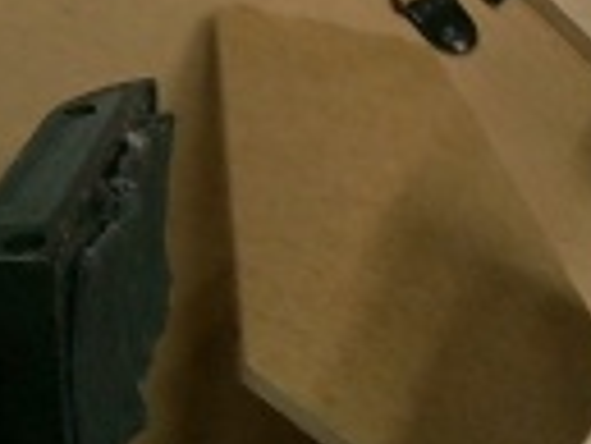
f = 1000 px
Which is the more faraway one, the spot at (428, 341) or the spot at (66, 20)?
spot at (66, 20)

how far between the spot at (428, 341) and the spot at (139, 249)
Use inches.
1.3

I'd like the distance from the camera to the spot at (382, 345). Use inches.
4.0

